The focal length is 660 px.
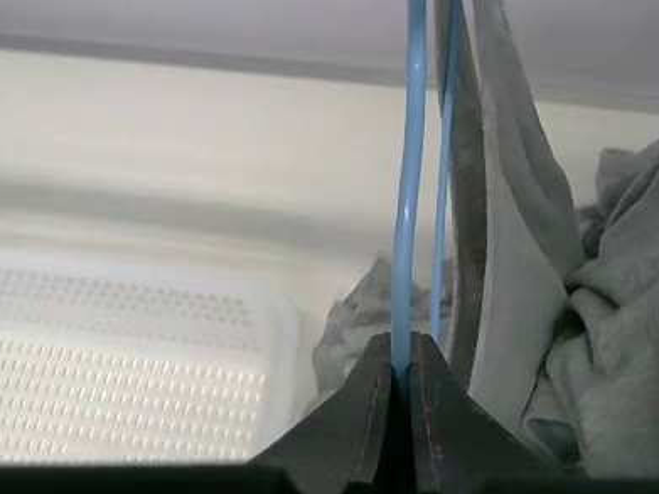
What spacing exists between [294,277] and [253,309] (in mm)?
109

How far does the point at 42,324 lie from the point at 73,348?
3.3cm

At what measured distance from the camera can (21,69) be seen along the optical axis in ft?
2.519

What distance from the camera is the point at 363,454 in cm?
8.2

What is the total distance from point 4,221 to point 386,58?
0.414m

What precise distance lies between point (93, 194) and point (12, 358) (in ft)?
0.565

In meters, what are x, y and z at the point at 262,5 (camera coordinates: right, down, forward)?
(-0.064, -0.238, 0.673)

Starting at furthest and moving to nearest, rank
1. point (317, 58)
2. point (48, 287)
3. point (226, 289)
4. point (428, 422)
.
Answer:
1. point (317, 58)
2. point (48, 287)
3. point (226, 289)
4. point (428, 422)

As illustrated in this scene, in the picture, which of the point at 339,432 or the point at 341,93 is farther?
the point at 341,93

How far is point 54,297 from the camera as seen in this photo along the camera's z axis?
0.555 meters

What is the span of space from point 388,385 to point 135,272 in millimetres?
428

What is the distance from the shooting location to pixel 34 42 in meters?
0.799

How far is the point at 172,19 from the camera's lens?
0.721 m

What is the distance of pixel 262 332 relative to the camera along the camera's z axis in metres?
0.528

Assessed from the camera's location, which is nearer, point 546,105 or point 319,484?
point 319,484

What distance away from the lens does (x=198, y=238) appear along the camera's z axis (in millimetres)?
639

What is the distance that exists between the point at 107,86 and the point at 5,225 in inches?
7.07

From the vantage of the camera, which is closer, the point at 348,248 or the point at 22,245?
the point at 348,248

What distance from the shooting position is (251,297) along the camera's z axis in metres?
0.490

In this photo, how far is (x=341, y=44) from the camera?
692mm

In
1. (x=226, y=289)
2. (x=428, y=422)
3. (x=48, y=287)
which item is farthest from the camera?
(x=48, y=287)

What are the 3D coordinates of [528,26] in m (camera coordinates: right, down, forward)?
(0.189, -0.209, 0.612)

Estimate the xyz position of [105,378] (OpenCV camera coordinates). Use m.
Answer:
(-0.190, 0.113, 0.583)
